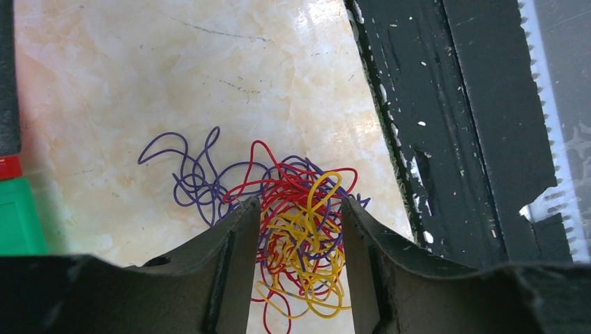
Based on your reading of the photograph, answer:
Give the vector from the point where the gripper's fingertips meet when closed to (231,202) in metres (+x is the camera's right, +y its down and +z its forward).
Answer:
(-0.056, 0.010, 0.095)

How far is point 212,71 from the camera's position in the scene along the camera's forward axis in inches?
9.08

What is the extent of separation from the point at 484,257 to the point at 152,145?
0.950 feet

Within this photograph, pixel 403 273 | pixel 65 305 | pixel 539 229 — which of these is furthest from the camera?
pixel 539 229

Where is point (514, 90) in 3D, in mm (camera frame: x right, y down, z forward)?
(166, -60, 230)

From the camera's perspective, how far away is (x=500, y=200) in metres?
0.243

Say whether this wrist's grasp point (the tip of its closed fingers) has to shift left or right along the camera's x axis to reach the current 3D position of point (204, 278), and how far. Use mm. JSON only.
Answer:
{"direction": "left", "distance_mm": 21}

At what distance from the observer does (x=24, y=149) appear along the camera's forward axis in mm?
235

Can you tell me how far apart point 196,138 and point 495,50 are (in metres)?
0.240

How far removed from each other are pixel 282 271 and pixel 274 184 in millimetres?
73

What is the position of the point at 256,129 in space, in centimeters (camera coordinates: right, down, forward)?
(-3.4, -3.0, 23.7)

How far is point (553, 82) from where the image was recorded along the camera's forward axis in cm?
23.2

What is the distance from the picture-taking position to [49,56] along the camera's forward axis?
226 millimetres

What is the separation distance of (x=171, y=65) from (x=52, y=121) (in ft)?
0.341

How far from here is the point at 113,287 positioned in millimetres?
39

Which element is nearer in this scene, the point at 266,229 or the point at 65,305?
the point at 65,305

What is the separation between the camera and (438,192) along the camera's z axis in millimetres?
246

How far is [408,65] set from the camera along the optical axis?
9.11 inches

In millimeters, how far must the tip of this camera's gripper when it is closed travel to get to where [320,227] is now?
96

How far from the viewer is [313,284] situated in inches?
9.98

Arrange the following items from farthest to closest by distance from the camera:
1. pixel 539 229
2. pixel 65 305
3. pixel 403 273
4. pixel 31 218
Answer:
pixel 539 229 → pixel 31 218 → pixel 403 273 → pixel 65 305

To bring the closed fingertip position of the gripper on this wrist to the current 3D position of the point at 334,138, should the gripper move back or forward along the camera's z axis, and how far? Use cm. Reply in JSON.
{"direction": "forward", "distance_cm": 9.1}

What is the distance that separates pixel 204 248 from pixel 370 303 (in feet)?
0.163

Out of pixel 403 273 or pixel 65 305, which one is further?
pixel 403 273

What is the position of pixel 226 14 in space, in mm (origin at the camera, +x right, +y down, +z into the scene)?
(-56, -115, 225)

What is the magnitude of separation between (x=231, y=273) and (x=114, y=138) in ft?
0.667

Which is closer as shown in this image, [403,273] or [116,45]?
[403,273]
